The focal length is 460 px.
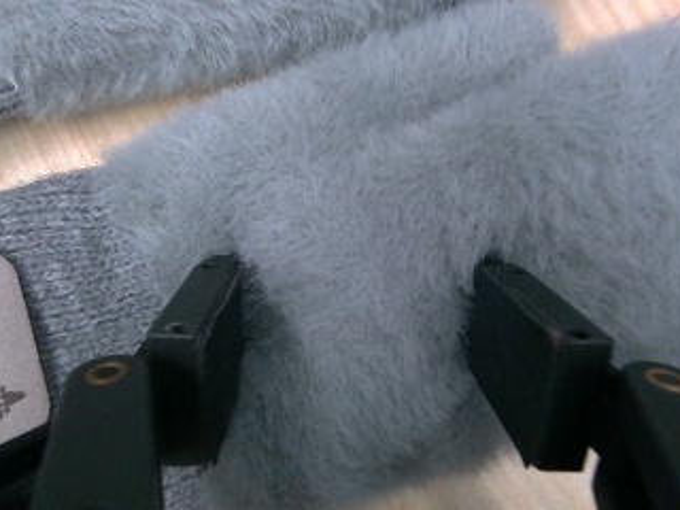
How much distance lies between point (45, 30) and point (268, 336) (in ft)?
0.287

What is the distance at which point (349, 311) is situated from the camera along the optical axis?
0.090 m

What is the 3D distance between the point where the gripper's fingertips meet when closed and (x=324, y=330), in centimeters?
2.5

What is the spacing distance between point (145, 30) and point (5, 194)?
44 mm

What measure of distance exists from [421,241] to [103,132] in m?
0.070

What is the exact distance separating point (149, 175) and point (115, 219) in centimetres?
1.1

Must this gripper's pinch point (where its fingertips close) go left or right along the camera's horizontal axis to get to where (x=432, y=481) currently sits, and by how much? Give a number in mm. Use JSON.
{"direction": "right", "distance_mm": 18}

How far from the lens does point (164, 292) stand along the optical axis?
0.090 m

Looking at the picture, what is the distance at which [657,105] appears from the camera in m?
0.102

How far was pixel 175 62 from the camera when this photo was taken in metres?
0.092

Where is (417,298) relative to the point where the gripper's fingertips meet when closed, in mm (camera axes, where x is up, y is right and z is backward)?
(-2, 14, 21)

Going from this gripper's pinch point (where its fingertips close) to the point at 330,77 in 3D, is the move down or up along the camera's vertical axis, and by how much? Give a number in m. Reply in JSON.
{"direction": "up", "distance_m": 0.044}

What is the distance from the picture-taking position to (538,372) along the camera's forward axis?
0.234 ft

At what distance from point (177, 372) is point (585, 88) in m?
0.100

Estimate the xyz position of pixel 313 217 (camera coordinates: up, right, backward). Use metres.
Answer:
(0.007, -0.005, -0.092)

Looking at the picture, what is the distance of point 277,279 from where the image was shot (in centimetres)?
9.0

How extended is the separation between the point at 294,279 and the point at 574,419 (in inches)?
2.03

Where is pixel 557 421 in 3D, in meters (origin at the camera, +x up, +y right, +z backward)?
(-0.024, 0.032, -0.070)

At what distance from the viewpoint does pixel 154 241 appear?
90 millimetres

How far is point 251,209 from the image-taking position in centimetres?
9.1

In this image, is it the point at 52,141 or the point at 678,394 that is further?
the point at 52,141

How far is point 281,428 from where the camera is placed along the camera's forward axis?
0.088 meters

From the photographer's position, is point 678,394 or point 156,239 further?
point 156,239

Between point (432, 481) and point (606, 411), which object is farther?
point (432, 481)

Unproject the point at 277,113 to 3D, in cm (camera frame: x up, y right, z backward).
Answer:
(2.9, -1.3, -9.5)
